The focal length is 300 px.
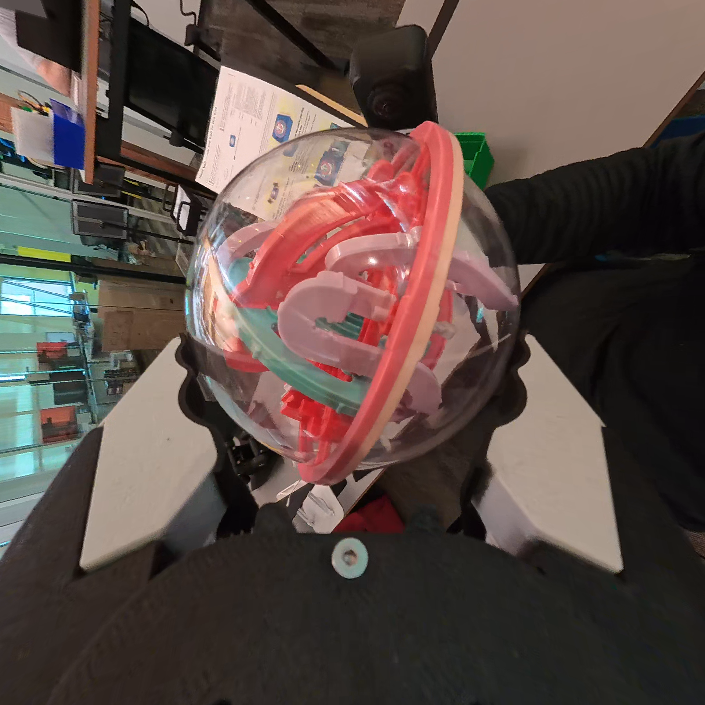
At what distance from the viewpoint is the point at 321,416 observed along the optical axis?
0.101m

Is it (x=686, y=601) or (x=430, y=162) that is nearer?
(x=686, y=601)

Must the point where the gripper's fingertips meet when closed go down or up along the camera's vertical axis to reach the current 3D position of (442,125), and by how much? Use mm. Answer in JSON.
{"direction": "up", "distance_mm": 568}

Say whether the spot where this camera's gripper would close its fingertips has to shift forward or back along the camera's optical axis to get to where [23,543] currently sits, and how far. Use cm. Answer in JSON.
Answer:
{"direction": "back", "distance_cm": 9.7}

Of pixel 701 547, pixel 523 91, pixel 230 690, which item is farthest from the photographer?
pixel 701 547

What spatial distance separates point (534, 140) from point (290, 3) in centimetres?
289.9

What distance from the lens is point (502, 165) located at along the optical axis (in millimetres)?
666

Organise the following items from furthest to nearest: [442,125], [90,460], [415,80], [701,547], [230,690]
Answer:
1. [701,547]
2. [442,125]
3. [415,80]
4. [90,460]
5. [230,690]

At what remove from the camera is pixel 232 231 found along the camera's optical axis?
10.8 centimetres

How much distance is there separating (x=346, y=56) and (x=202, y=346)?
2.607 metres

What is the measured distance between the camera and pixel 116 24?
1.238m

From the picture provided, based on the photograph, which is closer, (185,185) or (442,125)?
(442,125)

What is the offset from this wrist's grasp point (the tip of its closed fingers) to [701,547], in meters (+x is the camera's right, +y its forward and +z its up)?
(1.064, 0.752, -0.610)

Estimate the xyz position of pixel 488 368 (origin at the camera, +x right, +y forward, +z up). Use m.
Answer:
(0.049, 0.108, -0.006)

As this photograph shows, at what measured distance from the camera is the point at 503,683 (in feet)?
0.123

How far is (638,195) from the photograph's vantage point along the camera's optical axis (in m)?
0.343

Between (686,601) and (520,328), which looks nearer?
(686,601)

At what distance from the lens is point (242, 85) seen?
72.1cm

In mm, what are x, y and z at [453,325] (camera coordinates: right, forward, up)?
(33, 97, 9)

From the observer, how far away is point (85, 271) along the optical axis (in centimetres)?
168.6

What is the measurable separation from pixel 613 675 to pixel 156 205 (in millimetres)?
5742

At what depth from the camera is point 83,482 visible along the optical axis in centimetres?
6.5

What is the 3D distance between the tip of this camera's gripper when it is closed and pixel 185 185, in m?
2.500

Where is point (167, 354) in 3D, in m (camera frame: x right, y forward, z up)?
(-0.066, 0.106, -0.001)

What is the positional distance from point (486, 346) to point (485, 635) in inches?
3.19

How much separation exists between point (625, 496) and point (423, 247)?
0.072 m

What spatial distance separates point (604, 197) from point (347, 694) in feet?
1.552
